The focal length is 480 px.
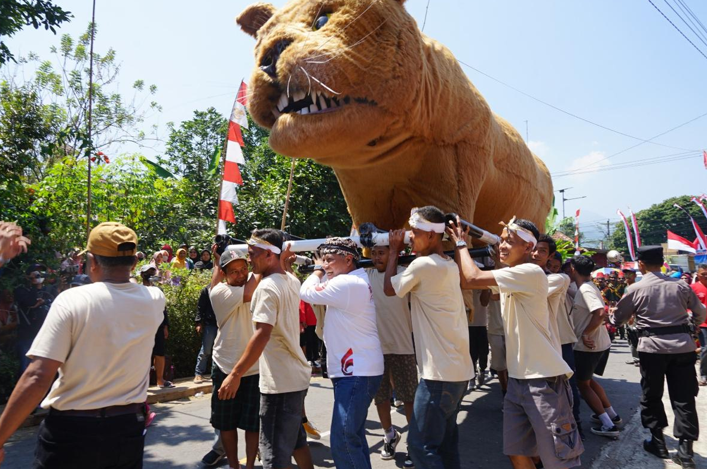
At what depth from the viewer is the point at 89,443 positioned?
1978 millimetres

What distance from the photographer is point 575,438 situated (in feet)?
9.13

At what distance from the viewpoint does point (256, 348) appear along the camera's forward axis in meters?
2.89

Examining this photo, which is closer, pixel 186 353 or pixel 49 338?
pixel 49 338

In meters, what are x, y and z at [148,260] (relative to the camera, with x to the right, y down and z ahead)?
(-5.76, 0.72, 13.48)

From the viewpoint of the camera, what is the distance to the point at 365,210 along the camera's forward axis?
4340mm

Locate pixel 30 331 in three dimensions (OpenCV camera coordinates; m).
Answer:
(-3.79, 1.13, 5.62)

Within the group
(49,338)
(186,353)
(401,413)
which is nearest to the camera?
(49,338)

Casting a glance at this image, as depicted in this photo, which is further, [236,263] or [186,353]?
[186,353]

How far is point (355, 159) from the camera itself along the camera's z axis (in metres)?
3.55

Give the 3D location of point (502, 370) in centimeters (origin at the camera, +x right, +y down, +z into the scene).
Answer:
(164, 149, 538)

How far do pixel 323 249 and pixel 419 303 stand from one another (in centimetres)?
75

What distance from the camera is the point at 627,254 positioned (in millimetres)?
59501

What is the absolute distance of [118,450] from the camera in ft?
6.73

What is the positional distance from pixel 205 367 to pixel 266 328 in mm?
4781

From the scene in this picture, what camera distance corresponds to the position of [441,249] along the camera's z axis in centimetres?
315

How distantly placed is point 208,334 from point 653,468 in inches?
196

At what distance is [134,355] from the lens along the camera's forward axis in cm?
217

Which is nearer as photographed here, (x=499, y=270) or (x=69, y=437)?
(x=69, y=437)

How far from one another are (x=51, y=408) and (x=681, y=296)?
4498 millimetres

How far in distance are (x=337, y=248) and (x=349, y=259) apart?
0.37ft

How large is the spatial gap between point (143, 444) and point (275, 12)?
2858 millimetres

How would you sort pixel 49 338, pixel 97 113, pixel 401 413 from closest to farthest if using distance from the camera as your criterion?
pixel 49 338, pixel 401 413, pixel 97 113
